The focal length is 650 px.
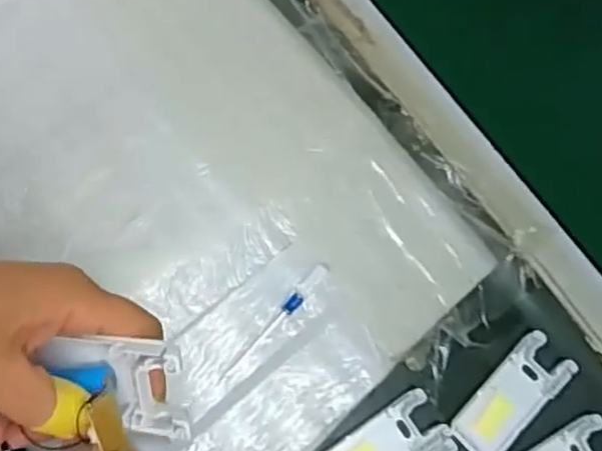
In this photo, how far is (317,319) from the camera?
1.776 ft

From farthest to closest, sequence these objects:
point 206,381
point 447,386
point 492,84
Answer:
point 492,84, point 447,386, point 206,381

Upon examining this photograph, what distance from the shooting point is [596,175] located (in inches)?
34.59

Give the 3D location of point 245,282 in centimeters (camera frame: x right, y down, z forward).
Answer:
(-4.6, 4.3, 53.4)

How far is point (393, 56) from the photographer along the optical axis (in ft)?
1.92

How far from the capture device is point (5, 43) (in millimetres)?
524

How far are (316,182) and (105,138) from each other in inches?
7.20

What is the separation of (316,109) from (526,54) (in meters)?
0.36

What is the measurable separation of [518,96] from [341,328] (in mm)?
454

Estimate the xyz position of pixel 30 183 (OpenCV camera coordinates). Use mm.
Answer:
(-225, -33, 515)

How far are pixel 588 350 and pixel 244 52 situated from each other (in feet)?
1.18

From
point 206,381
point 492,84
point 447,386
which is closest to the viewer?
point 206,381

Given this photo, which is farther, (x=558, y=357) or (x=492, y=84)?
(x=492, y=84)

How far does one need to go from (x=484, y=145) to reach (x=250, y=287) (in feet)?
0.77

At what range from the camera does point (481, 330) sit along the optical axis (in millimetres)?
579

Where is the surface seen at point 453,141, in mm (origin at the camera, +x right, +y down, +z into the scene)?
(123, -75, 586)

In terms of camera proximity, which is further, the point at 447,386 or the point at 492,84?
the point at 492,84

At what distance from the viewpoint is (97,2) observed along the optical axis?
546mm

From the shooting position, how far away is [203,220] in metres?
0.54

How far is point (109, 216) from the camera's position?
52.5 centimetres

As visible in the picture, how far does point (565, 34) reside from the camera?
0.79 metres

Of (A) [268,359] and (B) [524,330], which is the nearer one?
(A) [268,359]

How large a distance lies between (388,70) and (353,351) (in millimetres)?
236
